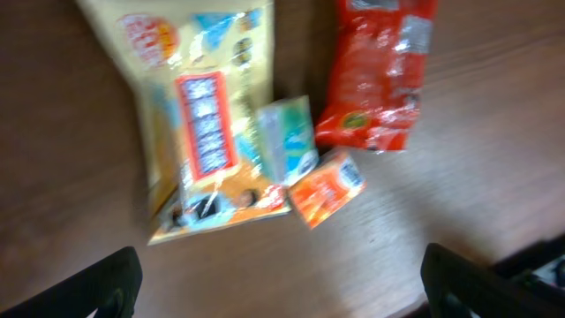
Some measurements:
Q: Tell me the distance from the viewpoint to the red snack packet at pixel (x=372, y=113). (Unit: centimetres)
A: approx. 28.4 cm
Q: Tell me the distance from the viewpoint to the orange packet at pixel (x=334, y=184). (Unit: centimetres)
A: approx. 29.2 cm
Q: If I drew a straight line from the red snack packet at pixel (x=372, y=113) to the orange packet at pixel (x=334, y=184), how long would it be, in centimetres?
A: approx. 8.0 cm
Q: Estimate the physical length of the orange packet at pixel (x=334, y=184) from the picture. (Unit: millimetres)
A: approx. 74 mm
